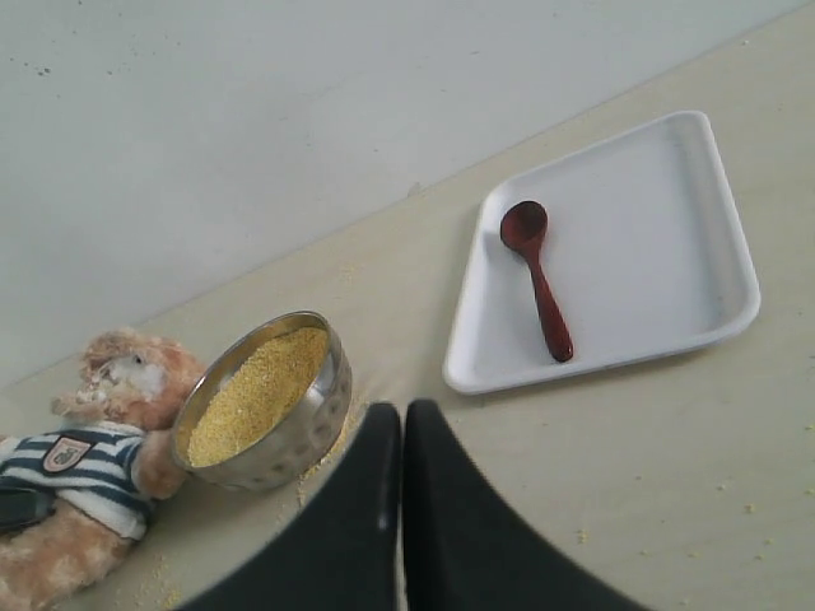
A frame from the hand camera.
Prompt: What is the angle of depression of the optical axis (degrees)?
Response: 30

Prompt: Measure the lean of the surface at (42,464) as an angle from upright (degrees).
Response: 64

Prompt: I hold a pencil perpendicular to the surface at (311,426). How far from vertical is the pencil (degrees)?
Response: 72

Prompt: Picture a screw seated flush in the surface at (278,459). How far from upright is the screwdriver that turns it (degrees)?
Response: 71

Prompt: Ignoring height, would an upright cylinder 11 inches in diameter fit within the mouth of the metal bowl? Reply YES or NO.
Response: NO

